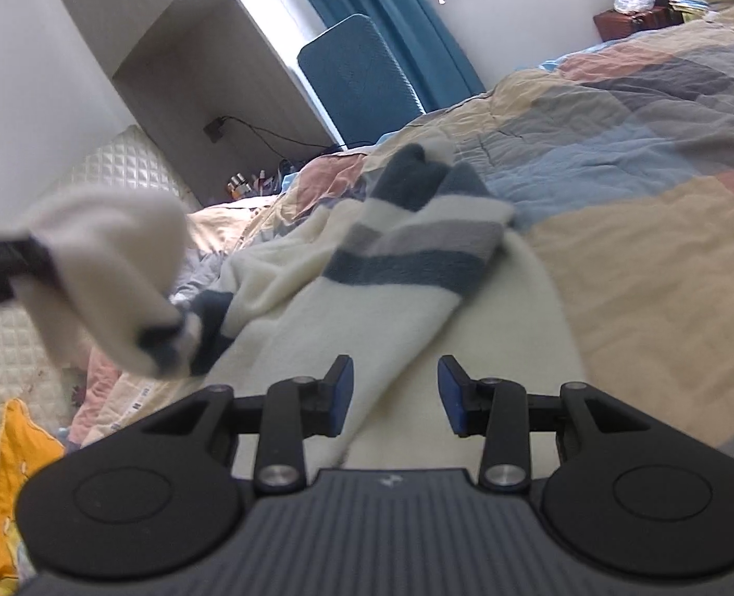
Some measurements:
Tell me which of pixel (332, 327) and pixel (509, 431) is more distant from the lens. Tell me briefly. Pixel (332, 327), by depth.
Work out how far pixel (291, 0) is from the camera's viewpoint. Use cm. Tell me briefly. Roughly 150.1 cm.
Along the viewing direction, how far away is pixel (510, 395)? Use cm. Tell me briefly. Close to 8.7 cm.
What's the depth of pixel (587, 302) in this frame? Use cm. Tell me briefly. It's about 22.8 cm away.
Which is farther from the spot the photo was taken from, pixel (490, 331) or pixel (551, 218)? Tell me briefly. Pixel (551, 218) lies farther out.
